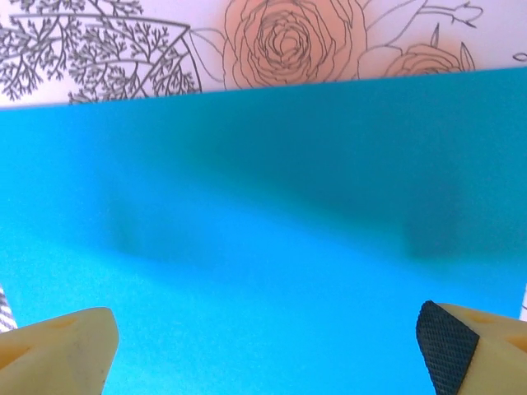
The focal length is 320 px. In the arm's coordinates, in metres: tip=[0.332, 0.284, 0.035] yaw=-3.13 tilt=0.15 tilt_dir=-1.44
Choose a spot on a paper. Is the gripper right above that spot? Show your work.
Paper: at (70, 51)
Spot straight below the gripper: (270, 279)
Error right in the picture ≈ -0.057 m
Error up in the picture ≈ 0.077 m
Picture right, in the arm's axes = (cos(yaw), sin(yaw)) = (cos(-3.13), sin(-3.13)) = (-1.000, -0.012)
Picture up, in the arm's axes = (-sin(yaw), cos(yaw)) = (0.012, -1.000)
Move = error right × picture right + error up × picture up = -0.057 × (-1.000, -0.012) + 0.077 × (0.012, -1.000) = (0.058, -0.076) m
New position = tip + move = (0.332, 0.284) + (0.058, -0.076) = (0.390, 0.208) m
Length of the move = √(0.058² + (-0.076)²) = 0.096 m
Lined up (within 0.02 m)? 0.096 ≥ 0.02, so no
